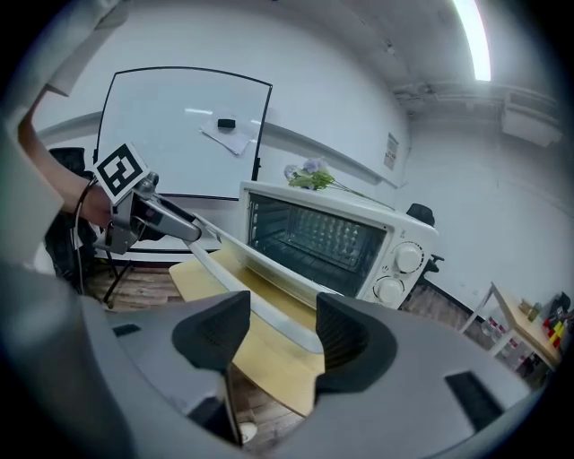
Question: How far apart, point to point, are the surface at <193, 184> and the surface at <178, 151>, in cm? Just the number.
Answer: 23.5

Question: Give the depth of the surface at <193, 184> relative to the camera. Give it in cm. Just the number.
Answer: 77.5

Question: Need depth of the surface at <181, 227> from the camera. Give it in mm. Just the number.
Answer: 172

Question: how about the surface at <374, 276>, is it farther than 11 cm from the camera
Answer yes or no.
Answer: Yes.

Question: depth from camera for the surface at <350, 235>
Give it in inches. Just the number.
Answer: 17.5

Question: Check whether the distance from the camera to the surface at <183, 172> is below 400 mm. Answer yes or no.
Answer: No.

